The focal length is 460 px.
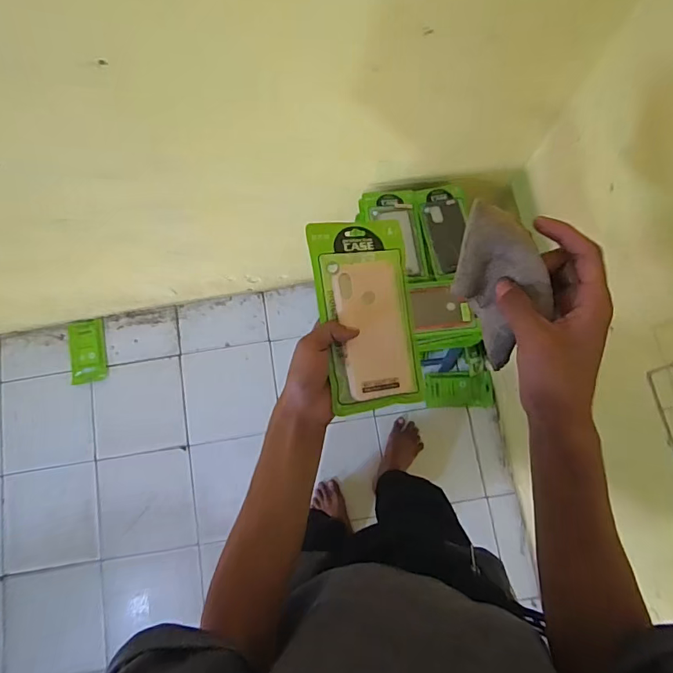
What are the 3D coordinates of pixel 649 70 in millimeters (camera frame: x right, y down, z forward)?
(428, -363, 627)

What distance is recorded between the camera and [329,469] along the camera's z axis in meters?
1.522

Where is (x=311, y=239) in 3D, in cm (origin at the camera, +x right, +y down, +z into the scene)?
(-2.7, -10.6, 50.6)

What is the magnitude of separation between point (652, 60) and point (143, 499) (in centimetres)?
164.8

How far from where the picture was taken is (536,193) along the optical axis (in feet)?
3.300

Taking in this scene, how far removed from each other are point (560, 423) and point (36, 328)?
5.627ft

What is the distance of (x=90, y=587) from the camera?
1.463m

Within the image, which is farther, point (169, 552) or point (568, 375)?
point (169, 552)

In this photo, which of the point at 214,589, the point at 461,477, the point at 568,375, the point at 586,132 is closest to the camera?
the point at 568,375

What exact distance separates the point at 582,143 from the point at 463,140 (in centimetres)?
20.7

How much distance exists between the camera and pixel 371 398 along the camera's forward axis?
502 millimetres

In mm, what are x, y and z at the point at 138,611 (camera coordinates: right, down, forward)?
(-625, 866, 1448)

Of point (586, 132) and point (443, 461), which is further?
point (443, 461)

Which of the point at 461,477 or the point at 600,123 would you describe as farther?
the point at 461,477

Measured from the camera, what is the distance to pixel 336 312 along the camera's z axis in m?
0.506

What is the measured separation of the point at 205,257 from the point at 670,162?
1.129m

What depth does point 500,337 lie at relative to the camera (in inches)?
15.07

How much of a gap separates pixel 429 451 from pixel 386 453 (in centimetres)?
14.0

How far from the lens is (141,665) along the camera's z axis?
34.1cm

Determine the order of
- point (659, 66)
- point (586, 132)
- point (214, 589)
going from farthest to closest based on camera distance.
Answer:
1. point (586, 132)
2. point (659, 66)
3. point (214, 589)

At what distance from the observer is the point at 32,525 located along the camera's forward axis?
1.504 m

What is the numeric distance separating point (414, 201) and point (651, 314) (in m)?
0.505

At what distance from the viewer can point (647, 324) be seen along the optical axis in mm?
724
